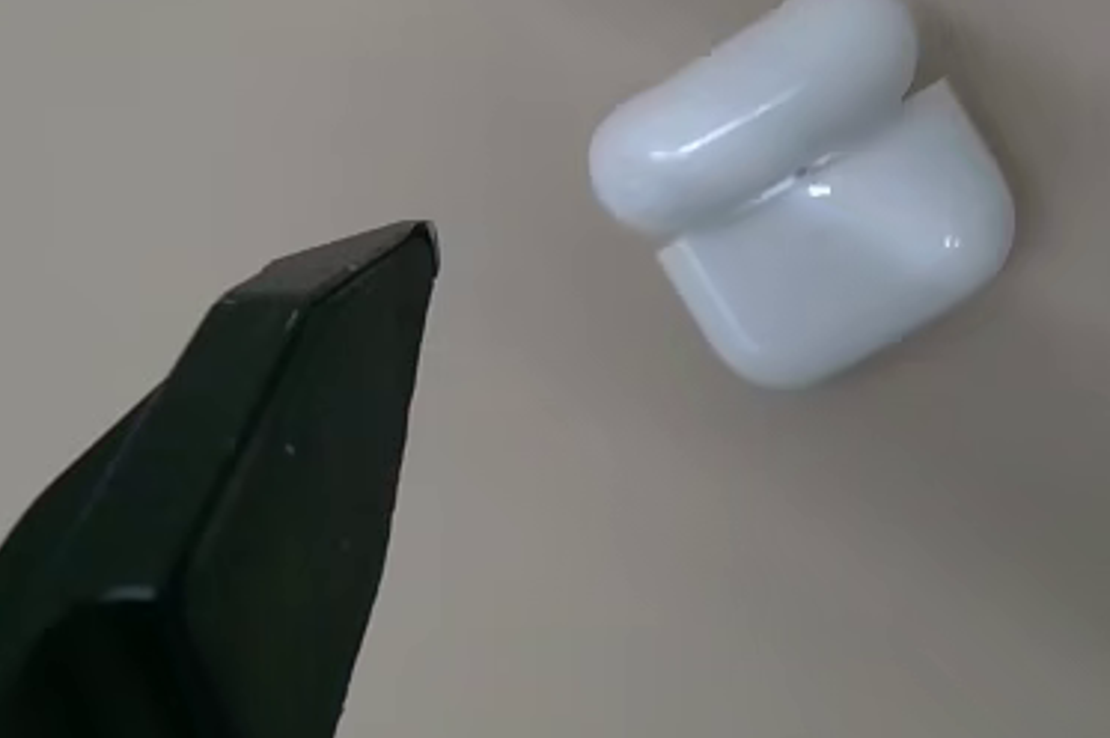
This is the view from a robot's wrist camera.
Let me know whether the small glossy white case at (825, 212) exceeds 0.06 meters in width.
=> no
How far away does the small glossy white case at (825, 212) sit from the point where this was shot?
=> The small glossy white case at (825, 212) sits 15.4 centimeters from the camera.
